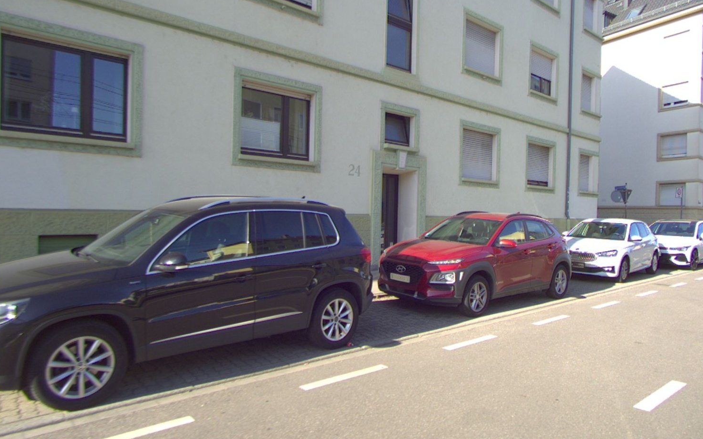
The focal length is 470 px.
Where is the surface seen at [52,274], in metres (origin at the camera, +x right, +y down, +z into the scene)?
(-2.39, 0.42, 3.80)

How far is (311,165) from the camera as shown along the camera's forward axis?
10.2 metres

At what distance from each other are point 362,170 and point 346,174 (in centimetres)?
48

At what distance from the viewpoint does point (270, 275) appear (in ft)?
15.8

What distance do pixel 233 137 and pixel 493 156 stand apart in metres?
8.83

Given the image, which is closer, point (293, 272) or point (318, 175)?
point (293, 272)

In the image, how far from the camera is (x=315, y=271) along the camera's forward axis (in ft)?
17.1

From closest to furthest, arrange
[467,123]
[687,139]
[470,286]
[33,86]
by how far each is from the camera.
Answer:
[470,286]
[33,86]
[467,123]
[687,139]

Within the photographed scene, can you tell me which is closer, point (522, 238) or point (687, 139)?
point (522, 238)

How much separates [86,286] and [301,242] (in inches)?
84.7

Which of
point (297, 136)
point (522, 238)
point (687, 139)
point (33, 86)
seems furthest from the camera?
point (687, 139)

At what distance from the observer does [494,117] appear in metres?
14.4

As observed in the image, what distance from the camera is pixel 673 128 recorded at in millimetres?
29848

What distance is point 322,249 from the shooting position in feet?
17.3

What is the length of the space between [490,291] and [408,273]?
4.42ft

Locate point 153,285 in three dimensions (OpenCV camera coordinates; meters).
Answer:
(-1.69, 0.54, 4.06)

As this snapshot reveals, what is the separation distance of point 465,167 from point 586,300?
6183mm

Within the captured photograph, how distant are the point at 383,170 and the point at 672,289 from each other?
6908mm

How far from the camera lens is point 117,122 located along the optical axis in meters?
8.26

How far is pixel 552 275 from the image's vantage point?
28.3 feet

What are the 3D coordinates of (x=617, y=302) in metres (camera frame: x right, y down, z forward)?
(4.68, 1.41, 8.27)

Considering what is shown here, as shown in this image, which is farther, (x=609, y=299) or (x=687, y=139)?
(x=687, y=139)

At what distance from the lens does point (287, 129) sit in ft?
32.6
